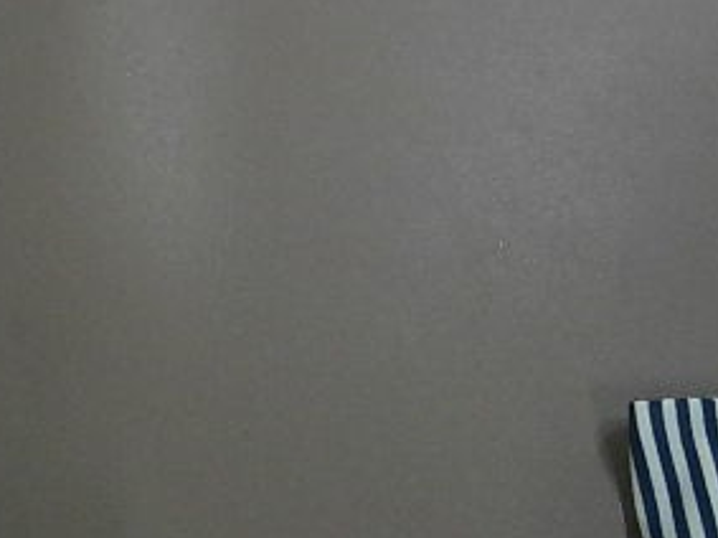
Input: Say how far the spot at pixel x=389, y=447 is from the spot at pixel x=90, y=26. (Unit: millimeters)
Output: ~138 millimeters
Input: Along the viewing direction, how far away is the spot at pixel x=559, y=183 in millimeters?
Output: Approximately 330 millimeters.
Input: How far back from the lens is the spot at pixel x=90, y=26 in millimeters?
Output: Its depth is about 316 millimeters.
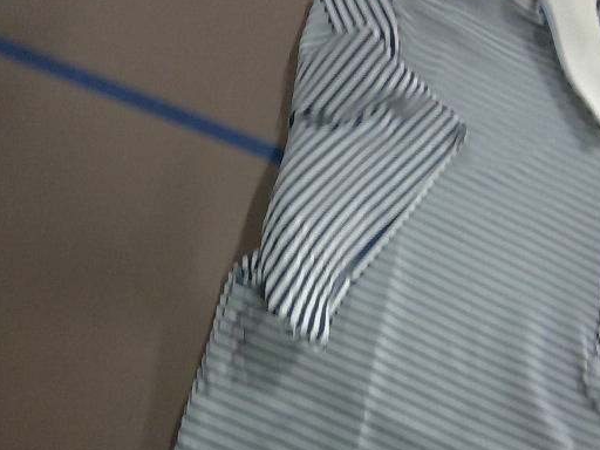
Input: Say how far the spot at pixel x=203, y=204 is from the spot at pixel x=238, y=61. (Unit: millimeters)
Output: ~94 millimeters
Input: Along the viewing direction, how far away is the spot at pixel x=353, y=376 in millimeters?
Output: Approximately 295 millimeters.
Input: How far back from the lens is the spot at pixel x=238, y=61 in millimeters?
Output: Its depth is about 333 millimeters.
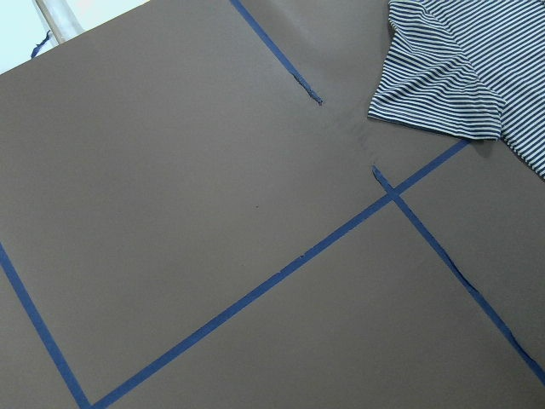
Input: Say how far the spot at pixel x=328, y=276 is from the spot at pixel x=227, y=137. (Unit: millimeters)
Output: ~205 millimeters
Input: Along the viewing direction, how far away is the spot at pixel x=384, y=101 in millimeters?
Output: Approximately 514 millimeters.
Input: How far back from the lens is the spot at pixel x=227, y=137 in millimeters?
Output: Its depth is about 486 millimeters.
